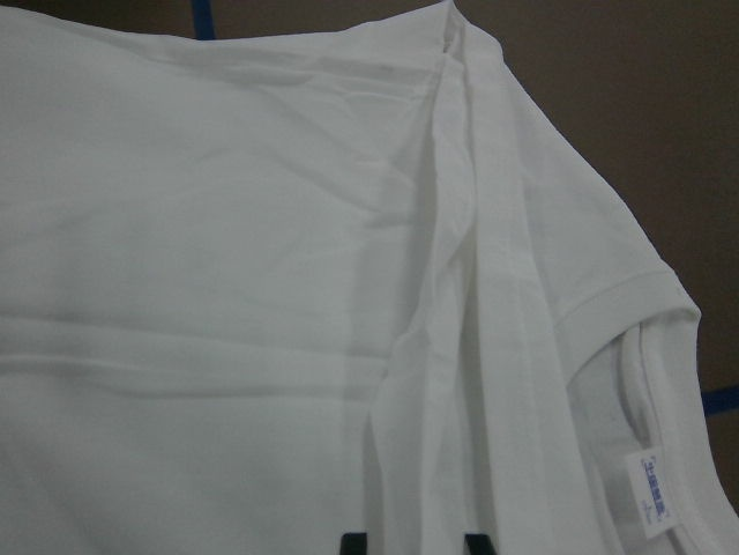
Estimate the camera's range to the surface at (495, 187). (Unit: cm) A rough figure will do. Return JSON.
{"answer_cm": 27}
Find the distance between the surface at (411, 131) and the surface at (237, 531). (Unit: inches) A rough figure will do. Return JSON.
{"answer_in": 8}
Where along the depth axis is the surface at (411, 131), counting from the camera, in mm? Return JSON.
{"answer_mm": 283}
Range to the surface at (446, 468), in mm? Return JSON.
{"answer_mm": 208}
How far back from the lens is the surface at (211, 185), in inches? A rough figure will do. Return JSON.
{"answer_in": 10}
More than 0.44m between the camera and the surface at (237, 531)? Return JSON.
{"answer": false}
